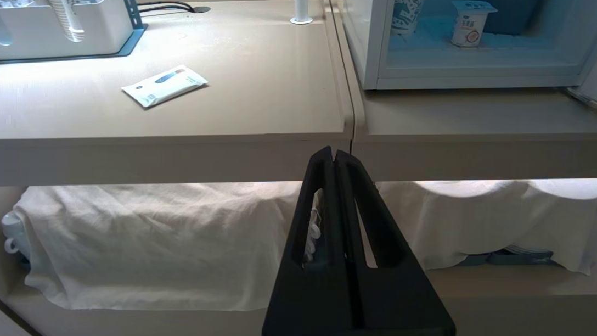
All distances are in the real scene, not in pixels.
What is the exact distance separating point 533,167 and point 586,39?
209 mm

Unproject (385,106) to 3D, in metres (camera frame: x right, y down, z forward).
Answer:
(0.140, -0.099, 0.582)

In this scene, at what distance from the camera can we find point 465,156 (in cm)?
55.3

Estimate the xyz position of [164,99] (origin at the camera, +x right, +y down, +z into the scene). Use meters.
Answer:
(-0.226, -0.114, 0.608)

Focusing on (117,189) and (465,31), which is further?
(117,189)

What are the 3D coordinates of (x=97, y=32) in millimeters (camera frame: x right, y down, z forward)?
(-405, -273, 731)

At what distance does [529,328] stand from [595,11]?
31.73 inches

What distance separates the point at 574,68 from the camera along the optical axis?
0.571 metres

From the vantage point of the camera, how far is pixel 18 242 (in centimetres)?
85.6

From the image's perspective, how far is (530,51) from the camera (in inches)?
23.95

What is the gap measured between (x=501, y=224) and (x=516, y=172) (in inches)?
11.63

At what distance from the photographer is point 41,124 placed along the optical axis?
566 millimetres

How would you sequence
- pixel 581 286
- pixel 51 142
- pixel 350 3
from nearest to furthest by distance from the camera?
pixel 51 142
pixel 350 3
pixel 581 286

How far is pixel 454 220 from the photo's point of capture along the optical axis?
31.84 inches

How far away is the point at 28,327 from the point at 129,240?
0.412m

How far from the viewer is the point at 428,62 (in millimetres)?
587

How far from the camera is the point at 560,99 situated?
58.6cm

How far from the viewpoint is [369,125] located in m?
0.546

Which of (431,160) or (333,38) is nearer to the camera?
(431,160)

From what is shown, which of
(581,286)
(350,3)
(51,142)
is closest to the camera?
(51,142)

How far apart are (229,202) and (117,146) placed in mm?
328

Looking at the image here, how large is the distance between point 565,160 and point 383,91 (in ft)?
0.997

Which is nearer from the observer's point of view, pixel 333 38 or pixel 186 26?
pixel 333 38
